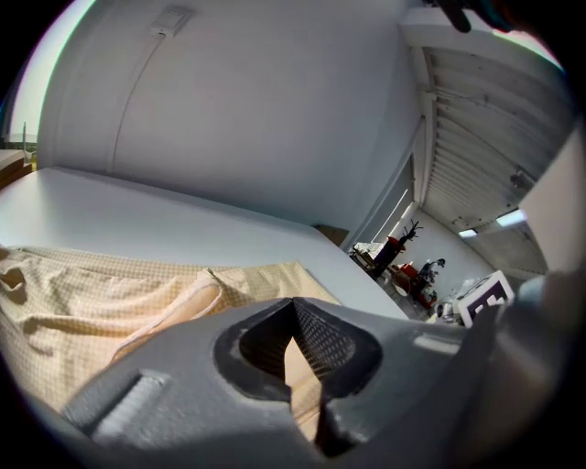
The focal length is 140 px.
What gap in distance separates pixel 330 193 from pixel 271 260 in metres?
0.706

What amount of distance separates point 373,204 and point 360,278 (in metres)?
1.285

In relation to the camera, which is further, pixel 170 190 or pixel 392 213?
pixel 392 213

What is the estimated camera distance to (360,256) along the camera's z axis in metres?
1.743

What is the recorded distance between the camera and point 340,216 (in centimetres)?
110.8

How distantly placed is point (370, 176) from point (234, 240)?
1184 mm

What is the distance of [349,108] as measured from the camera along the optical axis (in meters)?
0.545

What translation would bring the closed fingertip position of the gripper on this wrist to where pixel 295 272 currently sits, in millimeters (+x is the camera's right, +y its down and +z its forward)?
(-1, 33, 175)

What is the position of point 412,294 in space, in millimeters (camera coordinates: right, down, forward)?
(3867, 2020, 3387)

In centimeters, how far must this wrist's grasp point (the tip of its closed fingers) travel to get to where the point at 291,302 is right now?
1.5

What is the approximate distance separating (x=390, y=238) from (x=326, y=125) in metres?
3.332

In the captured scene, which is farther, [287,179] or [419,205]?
[419,205]

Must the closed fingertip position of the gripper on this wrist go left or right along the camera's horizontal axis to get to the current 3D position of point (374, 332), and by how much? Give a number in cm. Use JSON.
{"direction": "right", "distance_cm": 2.9}

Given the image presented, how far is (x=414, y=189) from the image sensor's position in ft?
9.328

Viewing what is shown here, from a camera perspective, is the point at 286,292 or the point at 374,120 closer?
the point at 286,292

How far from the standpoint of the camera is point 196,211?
1.028 feet

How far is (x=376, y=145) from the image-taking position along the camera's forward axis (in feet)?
2.757

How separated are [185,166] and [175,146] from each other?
0.242 ft

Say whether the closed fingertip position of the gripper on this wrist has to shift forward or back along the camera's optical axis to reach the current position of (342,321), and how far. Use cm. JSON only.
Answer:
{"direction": "back", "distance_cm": 4.8}

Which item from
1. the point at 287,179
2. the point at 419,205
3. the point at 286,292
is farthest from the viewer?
the point at 419,205

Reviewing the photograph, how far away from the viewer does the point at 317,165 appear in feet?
2.185

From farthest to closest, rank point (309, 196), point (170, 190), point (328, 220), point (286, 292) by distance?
point (328, 220) > point (309, 196) > point (170, 190) > point (286, 292)

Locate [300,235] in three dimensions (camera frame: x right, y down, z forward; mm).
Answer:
(32, 15, 504)

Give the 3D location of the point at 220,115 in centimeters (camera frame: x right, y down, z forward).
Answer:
(-23.0, -37.2, 33.7)

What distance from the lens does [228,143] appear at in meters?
0.403

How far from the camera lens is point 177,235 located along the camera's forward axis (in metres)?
0.215

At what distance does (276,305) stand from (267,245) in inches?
10.09
